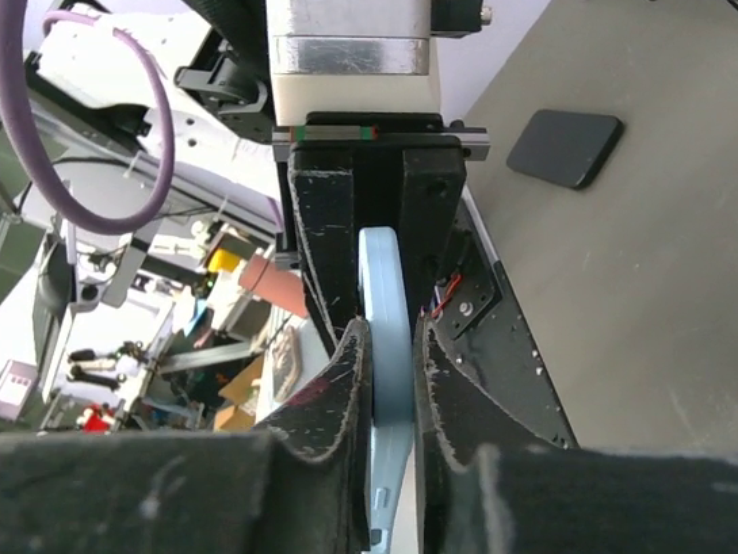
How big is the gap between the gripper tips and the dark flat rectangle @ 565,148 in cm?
approximately 39.6 cm

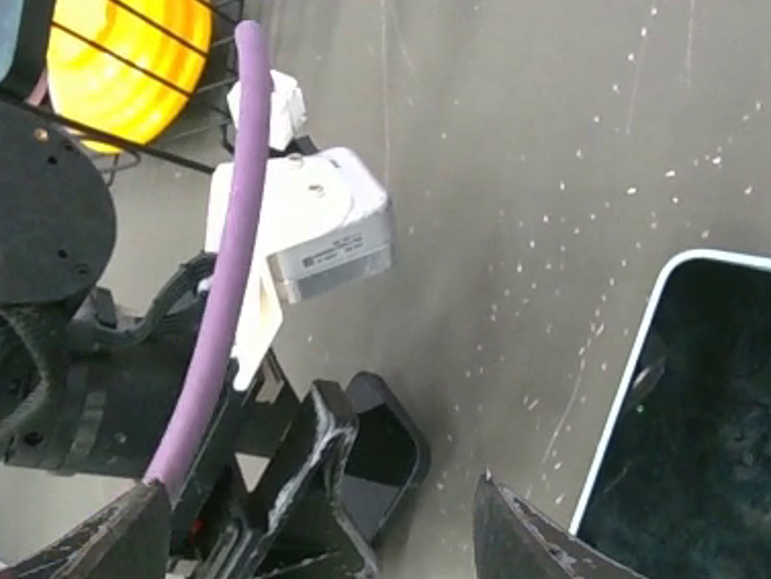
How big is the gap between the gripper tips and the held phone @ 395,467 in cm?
approximately 21.6 cm

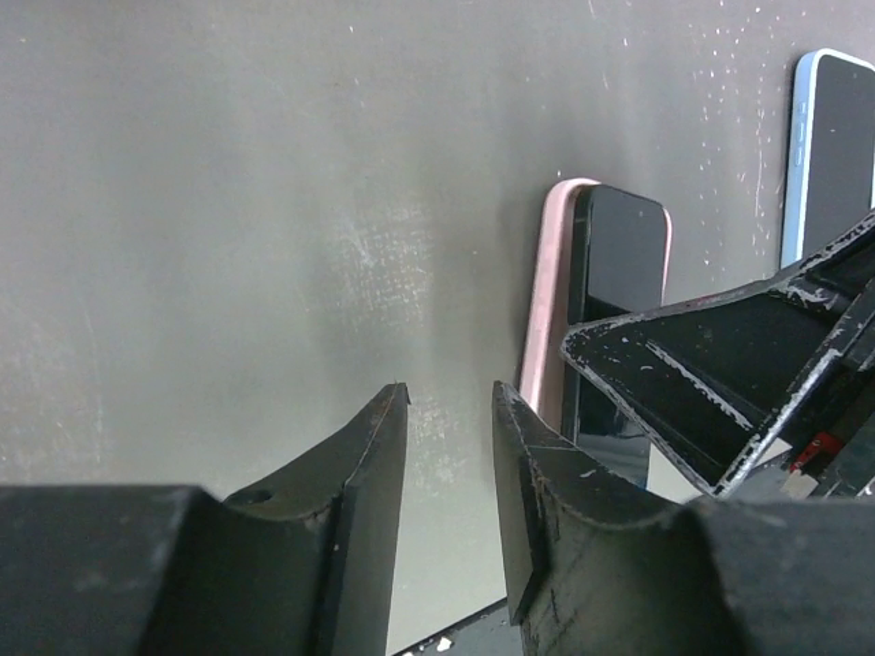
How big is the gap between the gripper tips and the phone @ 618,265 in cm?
approximately 13.4 cm

